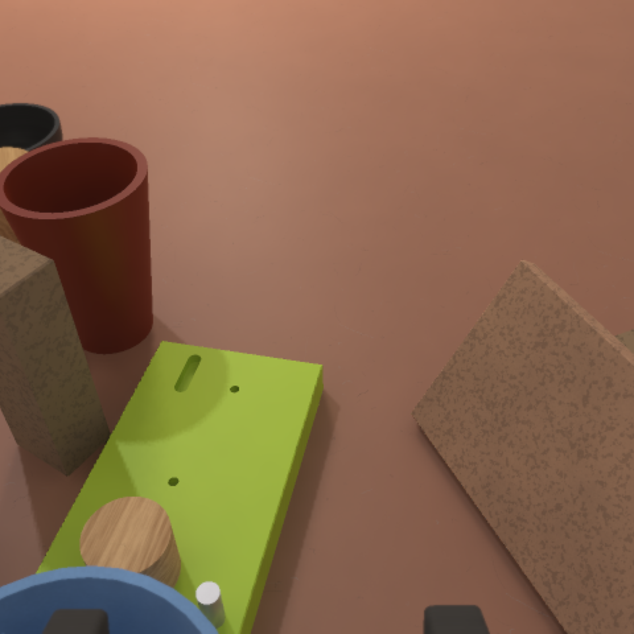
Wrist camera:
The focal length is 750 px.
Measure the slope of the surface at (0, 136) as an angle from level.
~73 degrees
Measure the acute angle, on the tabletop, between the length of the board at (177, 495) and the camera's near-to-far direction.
~14 degrees
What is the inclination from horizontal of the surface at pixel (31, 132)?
~73 degrees
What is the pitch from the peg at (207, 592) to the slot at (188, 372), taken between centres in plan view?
~11.4 centimetres
